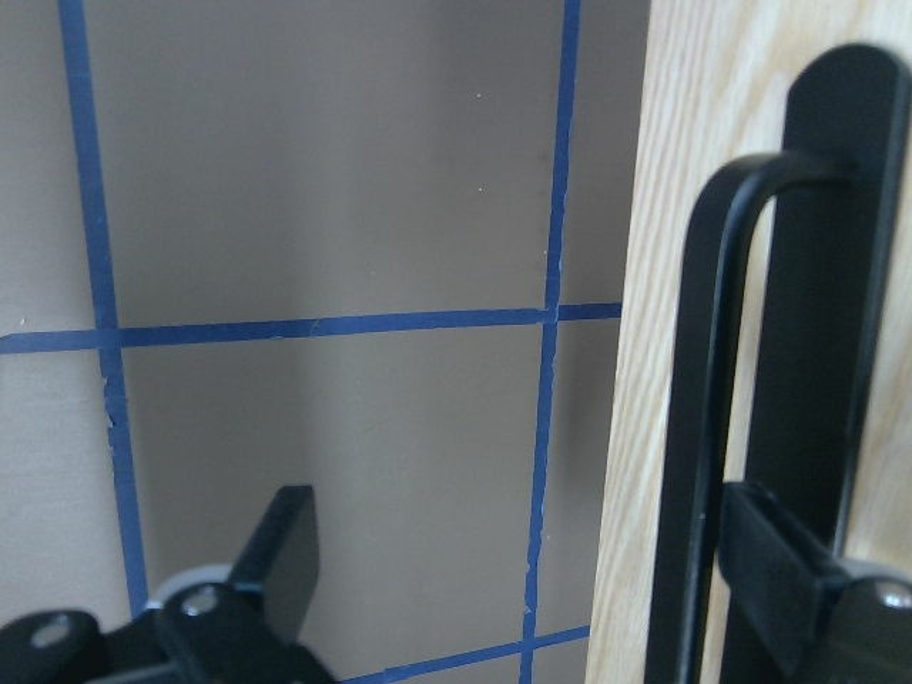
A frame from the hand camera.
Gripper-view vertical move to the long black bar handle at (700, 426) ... up
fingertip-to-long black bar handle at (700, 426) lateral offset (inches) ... right 1.4
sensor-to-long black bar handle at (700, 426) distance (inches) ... 5.3
